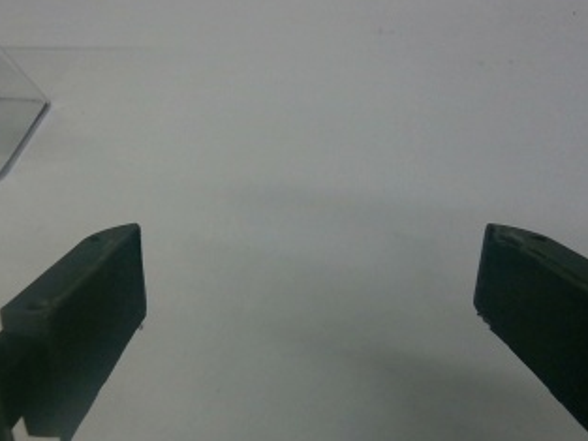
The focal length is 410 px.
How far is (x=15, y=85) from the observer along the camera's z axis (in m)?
0.222

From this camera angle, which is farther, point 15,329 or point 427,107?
point 427,107

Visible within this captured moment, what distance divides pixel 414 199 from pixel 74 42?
0.245 m

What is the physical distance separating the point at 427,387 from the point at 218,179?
0.117 meters

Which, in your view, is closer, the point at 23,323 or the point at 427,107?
the point at 23,323

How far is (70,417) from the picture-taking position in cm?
6.5

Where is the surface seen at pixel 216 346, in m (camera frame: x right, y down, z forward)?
(-0.028, 0.046, 0.148)

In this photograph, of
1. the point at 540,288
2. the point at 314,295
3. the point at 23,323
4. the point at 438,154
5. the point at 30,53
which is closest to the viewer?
the point at 23,323

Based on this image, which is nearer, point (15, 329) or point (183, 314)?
point (15, 329)

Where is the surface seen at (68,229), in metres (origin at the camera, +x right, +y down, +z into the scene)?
(-0.106, 0.004, 0.185)

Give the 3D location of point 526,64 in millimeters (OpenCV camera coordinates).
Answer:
(103, -69, 186)

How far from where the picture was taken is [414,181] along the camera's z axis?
0.167 meters

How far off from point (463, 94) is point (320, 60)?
0.071 metres

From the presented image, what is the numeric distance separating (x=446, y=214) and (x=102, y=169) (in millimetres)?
161

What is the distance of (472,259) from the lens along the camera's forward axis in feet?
0.487

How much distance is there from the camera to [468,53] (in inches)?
7.68

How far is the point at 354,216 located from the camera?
0.164m

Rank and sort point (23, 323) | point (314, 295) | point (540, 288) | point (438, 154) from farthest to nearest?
point (438, 154)
point (314, 295)
point (540, 288)
point (23, 323)

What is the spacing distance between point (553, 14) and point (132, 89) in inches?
8.53

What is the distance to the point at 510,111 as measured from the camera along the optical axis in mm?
176

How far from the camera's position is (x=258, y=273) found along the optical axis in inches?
6.27

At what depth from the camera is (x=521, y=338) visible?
8.6cm

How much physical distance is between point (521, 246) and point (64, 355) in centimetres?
8.7
